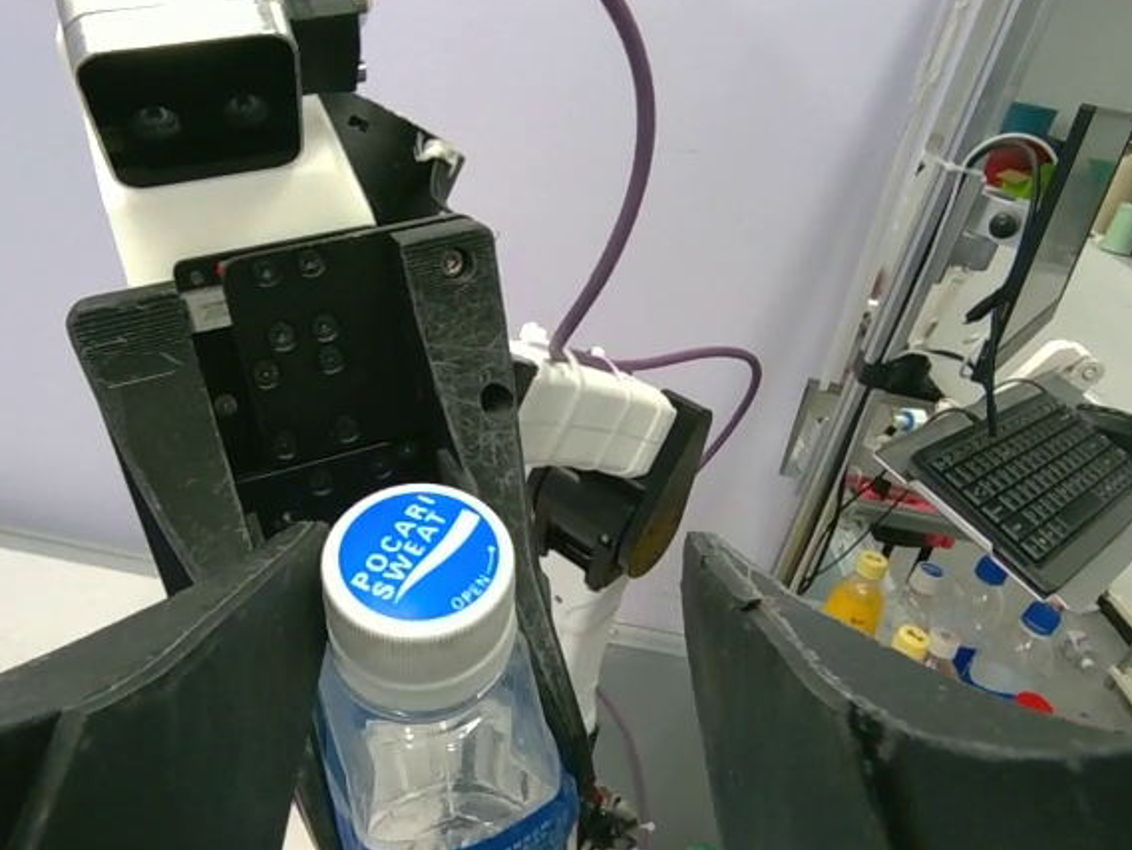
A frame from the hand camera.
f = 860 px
Set the gripper width for the blue label at pixel (420, 554): how wide is it?
A) 0.5 inches
B) 0.2 inches
C) 0.1 inches
D) 0.9 inches
D)
Tell me how far it is between the bottle at pixel (450, 783) and the blue label at pixel (420, 554).
A) 2.4 inches
B) 5.3 inches
C) 3.6 inches
D) 1.6 inches
D)
What's the camera depth reading for the bottle at pixel (450, 783)?
A) 5.6 inches
B) 8.2 inches
C) 11.9 inches
A)
